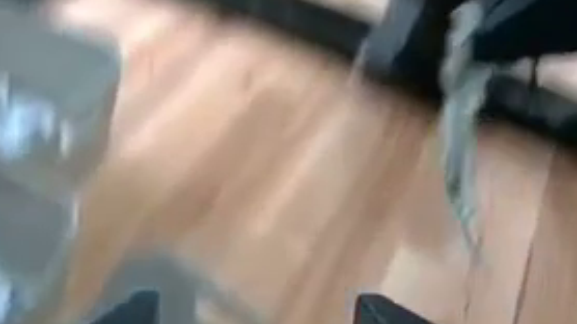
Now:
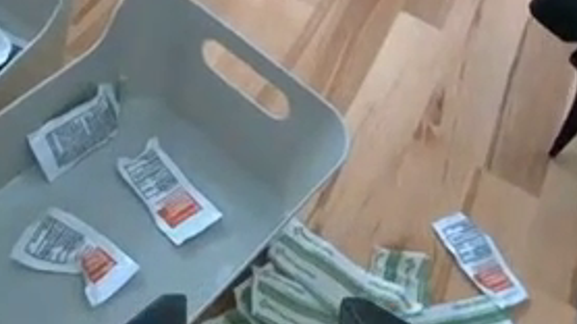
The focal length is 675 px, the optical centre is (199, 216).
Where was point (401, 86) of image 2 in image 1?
hidden
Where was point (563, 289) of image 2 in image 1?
out of view
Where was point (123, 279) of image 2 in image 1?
out of view
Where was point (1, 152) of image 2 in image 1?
out of view
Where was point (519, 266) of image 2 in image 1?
out of view
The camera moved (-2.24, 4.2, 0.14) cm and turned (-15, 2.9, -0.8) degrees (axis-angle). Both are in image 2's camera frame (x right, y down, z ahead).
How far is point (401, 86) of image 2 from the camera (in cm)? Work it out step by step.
Match in image 1: hidden, so can't triangulate
Depth by eye ≈ 45.0 cm
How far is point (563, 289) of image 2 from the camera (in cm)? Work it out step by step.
Match in image 1: out of view, so can't triangulate
Depth by eye ≈ 39.2 cm
